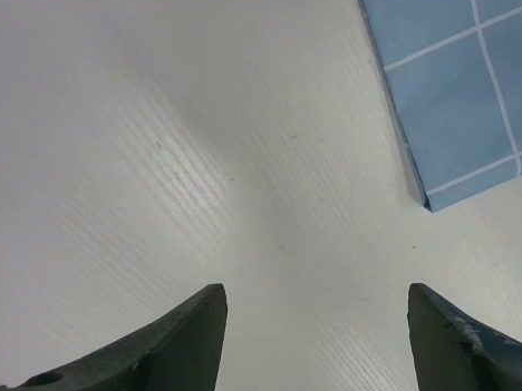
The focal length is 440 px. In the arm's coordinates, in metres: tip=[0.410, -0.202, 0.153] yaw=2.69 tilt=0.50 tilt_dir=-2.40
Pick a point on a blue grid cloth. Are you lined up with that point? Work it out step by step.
Blue grid cloth: pixel (516, 66)
Going straight down, the gripper lands at: (273, 177)
Offset right in the image ≈ 0.156 m
Offset up in the image ≈ 0.063 m
Image right, in the arm's axes = (cos(yaw), sin(yaw)) = (cos(2.69), sin(2.69)) = (-0.900, 0.436)
Image up, in the arm's axes = (-sin(yaw), cos(yaw)) = (-0.436, -0.900)
Move = offset right × image right + offset up × image up = 0.156 × (-0.900, 0.436) + 0.063 × (-0.436, -0.900) = (-0.168, 0.011) m
Target = tip + move = (0.410, -0.202) + (-0.168, 0.011) = (0.242, -0.191) m
Length of the move = √((-0.168)² + 0.011²) = 0.168 m
Lined up (within 0.02 m)? 0.168 ≥ 0.02, so no
